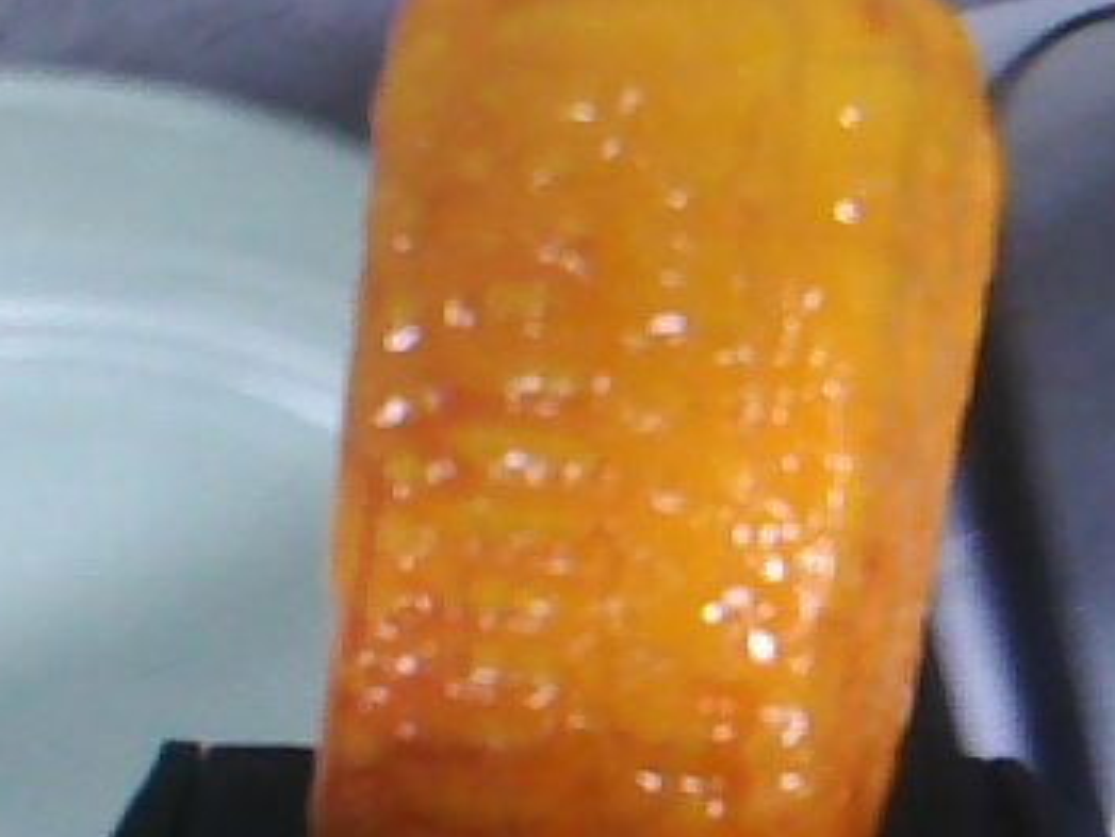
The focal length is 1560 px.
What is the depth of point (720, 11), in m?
0.09
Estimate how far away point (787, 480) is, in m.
0.09
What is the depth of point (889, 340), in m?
0.09
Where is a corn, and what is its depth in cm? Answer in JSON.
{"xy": [682, 244], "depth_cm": 8.6}
